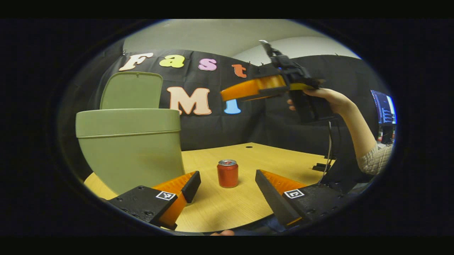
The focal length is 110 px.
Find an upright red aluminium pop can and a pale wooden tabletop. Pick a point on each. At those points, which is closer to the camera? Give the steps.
Upright red aluminium pop can: pixel (227, 173), depth ≈ 30.8 cm
Pale wooden tabletop: pixel (244, 209), depth ≈ 21.1 cm
Comparison: 21.1 < 30.8
Answer: pale wooden tabletop
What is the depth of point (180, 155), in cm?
19.7
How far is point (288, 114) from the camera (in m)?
0.898
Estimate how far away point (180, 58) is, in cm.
81.4
